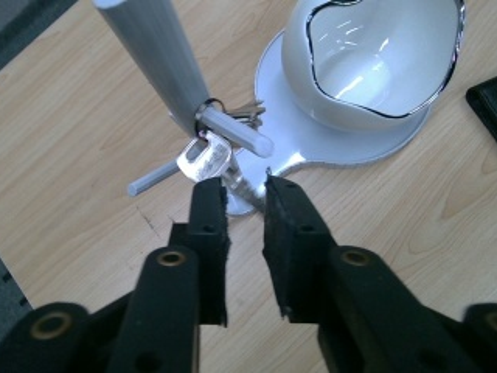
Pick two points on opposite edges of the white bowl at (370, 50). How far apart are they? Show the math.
Physical size: about 13.0 cm
Edges: (283, 65), (454, 65)
Apparent size = 454 - 283 = 171 px
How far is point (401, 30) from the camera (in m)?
0.303
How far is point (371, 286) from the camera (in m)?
0.061
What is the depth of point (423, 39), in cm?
28.8
